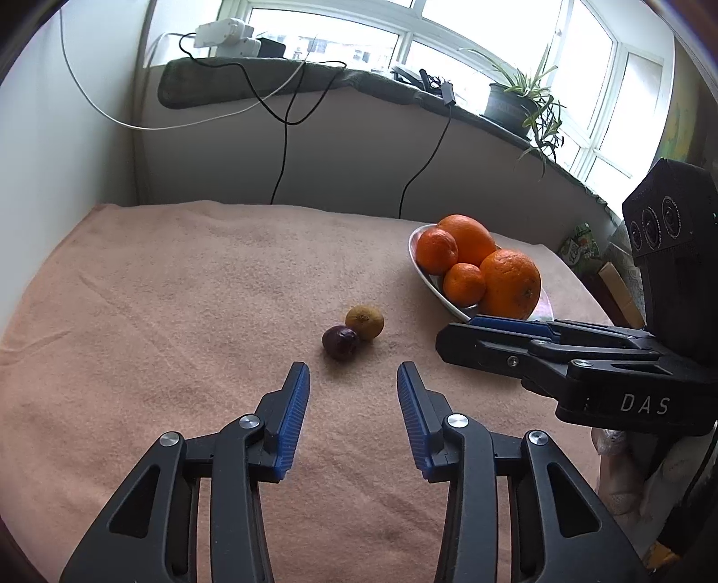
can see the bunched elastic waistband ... no
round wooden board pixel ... not in the image
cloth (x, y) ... x=179, y=314
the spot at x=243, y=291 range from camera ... 20.8 cm
